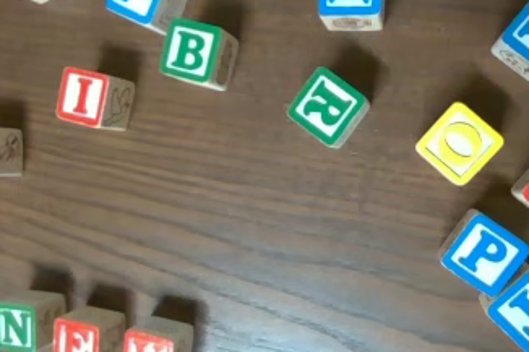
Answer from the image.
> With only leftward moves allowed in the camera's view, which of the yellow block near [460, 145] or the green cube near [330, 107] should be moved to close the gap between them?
The yellow block.
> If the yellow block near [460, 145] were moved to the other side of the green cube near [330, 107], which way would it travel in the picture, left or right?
Left.
